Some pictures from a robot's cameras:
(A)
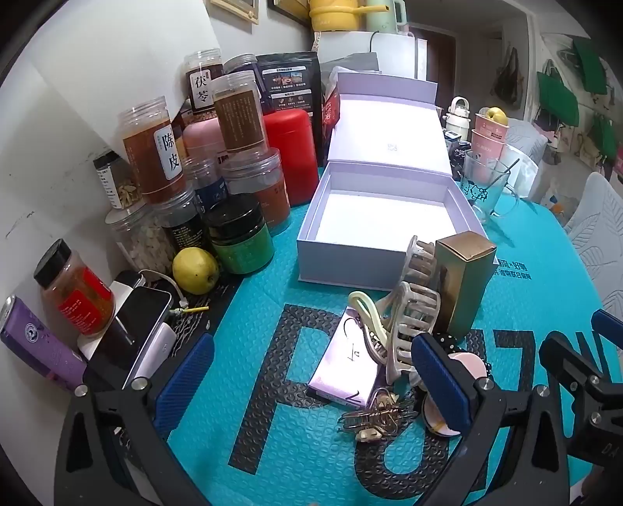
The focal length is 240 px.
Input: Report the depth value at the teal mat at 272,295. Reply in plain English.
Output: Depth: 26.0 centimetres.
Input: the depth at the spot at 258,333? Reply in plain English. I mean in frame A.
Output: That's 22.7 centimetres.
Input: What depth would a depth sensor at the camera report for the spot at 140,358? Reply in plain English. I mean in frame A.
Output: The camera is 17.1 centimetres from the spot at 140,358.
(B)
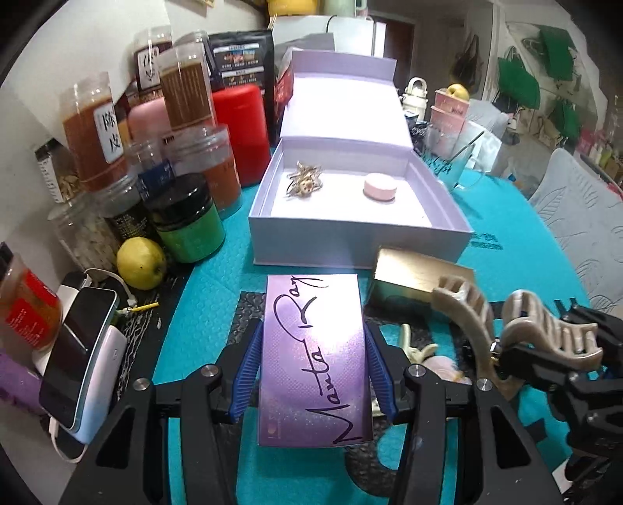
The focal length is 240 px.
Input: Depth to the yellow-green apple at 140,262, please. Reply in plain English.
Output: About 18.7 centimetres from the camera.
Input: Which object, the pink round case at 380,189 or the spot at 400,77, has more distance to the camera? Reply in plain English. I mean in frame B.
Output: The spot at 400,77 is deeper.
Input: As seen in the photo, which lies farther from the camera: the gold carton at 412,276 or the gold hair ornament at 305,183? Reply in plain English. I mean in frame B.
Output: The gold hair ornament, it's more distant.
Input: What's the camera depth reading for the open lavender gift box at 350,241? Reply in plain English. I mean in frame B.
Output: Maybe 21.3 centimetres.
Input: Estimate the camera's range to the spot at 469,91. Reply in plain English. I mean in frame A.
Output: The spot at 469,91 sits about 197.4 centimetres away.
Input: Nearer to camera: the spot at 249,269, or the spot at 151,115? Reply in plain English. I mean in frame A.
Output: The spot at 151,115, by the look of it.
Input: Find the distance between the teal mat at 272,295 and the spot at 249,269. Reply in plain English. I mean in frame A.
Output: Close to 4.5 centimetres.
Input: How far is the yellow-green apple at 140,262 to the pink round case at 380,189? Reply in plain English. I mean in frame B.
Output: My estimate is 30.3 centimetres.
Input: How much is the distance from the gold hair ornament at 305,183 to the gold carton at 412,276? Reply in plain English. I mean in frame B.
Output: Somewhere around 19.2 centimetres.
